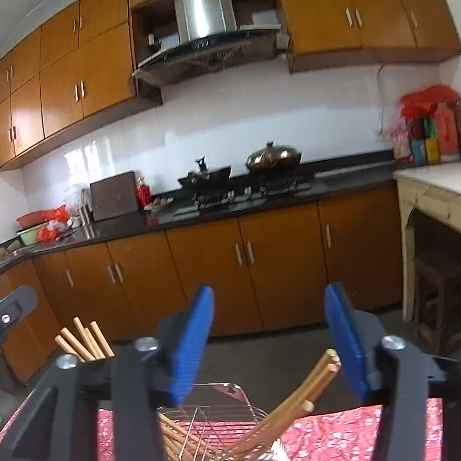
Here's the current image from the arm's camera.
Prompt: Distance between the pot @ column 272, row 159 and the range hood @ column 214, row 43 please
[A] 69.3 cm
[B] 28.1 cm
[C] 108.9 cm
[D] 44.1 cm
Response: [A]

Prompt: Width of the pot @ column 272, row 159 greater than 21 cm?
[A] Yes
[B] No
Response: [B]

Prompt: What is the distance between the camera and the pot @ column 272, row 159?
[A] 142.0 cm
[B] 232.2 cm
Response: [A]

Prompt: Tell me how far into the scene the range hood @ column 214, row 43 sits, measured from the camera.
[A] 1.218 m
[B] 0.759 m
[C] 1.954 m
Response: [A]

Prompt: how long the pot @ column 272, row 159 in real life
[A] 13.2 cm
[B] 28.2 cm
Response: [B]

